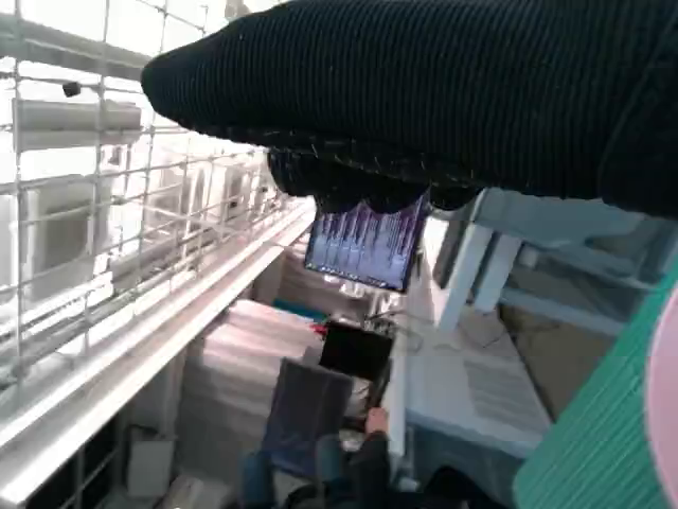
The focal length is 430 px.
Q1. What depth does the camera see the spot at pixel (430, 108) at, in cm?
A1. 6.3 cm, roughly.

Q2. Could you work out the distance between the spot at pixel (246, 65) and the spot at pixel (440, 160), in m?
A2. Estimated: 0.036 m.

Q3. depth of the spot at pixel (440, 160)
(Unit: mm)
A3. I'd say 66 mm.

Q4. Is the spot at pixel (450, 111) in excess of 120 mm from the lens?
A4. No

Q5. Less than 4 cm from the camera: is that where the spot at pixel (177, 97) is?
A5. No

